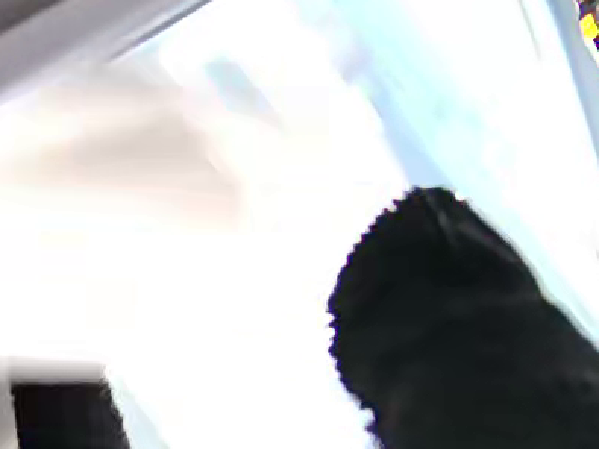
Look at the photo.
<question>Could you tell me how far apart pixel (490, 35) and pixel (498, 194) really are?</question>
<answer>19.4 cm</answer>
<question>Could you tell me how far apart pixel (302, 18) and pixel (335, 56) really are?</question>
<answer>4.5 cm</answer>
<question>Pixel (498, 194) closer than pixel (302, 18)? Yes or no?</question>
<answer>no</answer>
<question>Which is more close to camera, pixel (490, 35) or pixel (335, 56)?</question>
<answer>pixel (335, 56)</answer>
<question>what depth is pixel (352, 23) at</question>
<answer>80.2 cm</answer>
